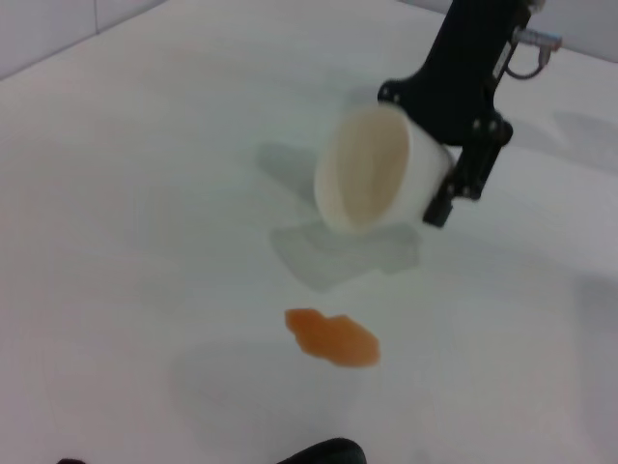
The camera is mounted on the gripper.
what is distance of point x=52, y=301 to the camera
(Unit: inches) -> 13.3
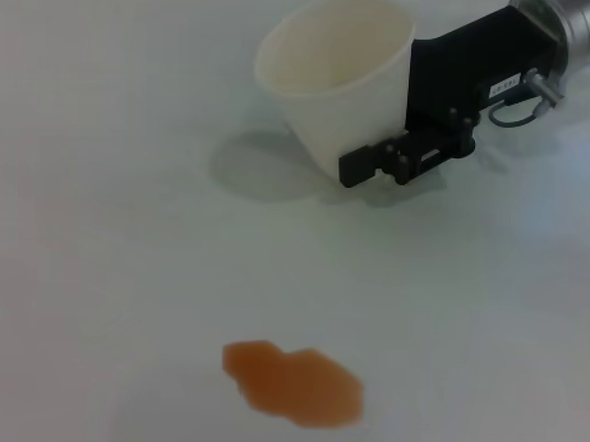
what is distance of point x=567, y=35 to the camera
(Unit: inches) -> 16.7
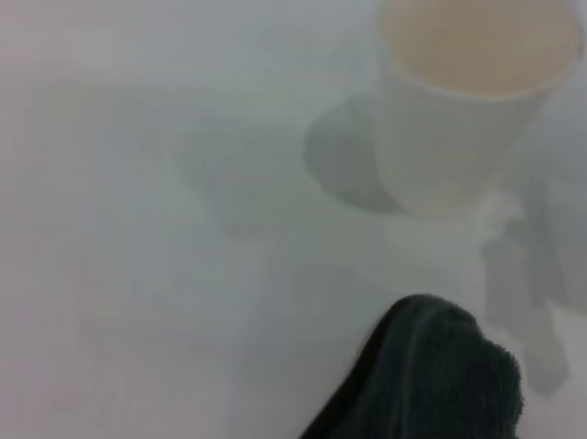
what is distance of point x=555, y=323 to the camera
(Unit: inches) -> 10.2
